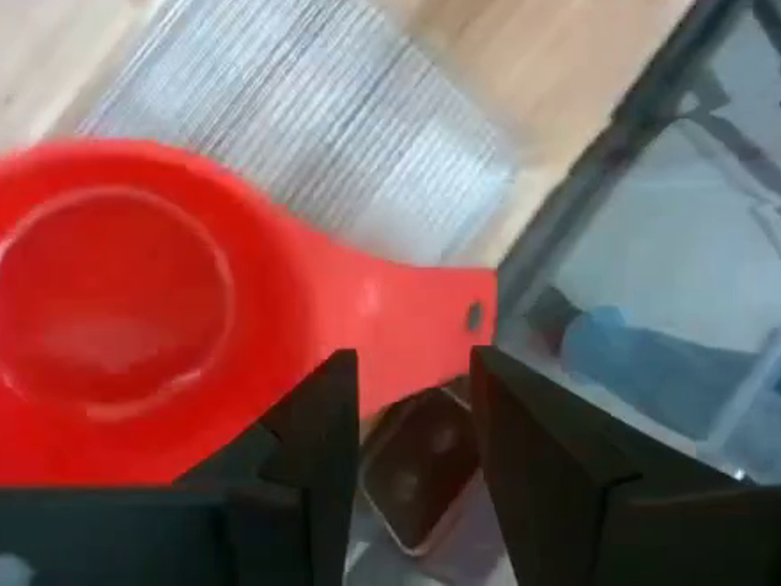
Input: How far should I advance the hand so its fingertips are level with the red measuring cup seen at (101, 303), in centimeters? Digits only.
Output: 5.3
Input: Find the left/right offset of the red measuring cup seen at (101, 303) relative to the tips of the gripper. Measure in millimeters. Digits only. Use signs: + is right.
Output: -84
